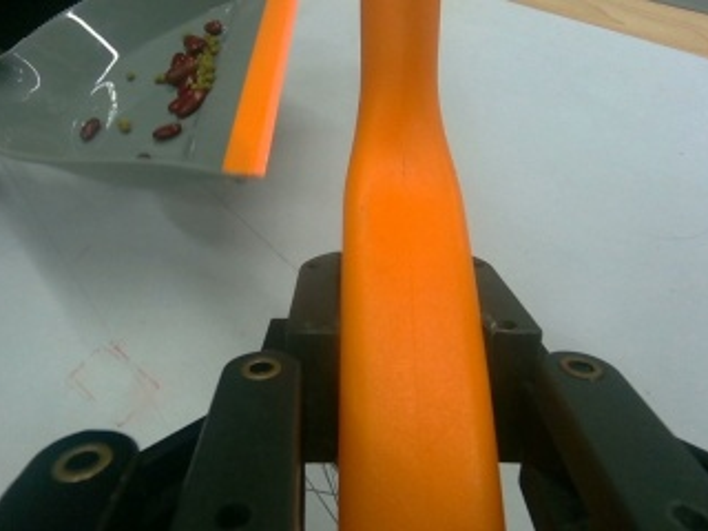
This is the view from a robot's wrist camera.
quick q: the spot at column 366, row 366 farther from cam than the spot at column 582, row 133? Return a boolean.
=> False
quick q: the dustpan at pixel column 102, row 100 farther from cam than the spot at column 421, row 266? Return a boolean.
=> True
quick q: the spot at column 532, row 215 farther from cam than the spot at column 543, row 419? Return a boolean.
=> True
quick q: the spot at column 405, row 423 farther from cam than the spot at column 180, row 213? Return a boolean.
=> False
